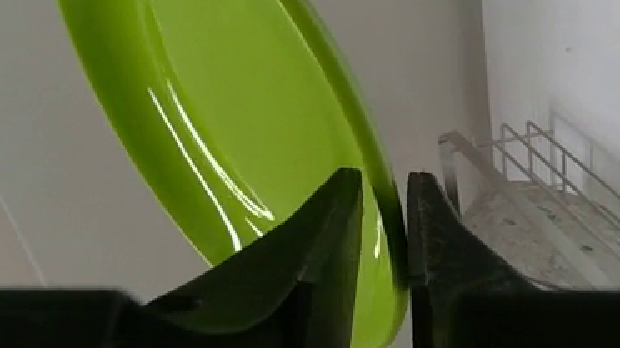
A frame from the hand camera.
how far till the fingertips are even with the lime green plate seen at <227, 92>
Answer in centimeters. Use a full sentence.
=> For the fingertips to be even with the lime green plate seen at <227, 92>, the arm must advance 5.3 cm.
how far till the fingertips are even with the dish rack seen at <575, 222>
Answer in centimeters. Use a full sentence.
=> For the fingertips to be even with the dish rack seen at <575, 222>, the arm must advance 19.4 cm.
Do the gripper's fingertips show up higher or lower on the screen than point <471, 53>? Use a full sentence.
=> In the image, the gripper's fingertips appear lower than point <471, 53>.
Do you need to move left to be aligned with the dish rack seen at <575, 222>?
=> no
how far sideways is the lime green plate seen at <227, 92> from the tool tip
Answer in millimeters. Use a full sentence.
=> With respect to the gripper tips, the lateral displacement of the lime green plate seen at <227, 92> is 51 mm left.
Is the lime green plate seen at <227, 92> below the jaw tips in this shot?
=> No.
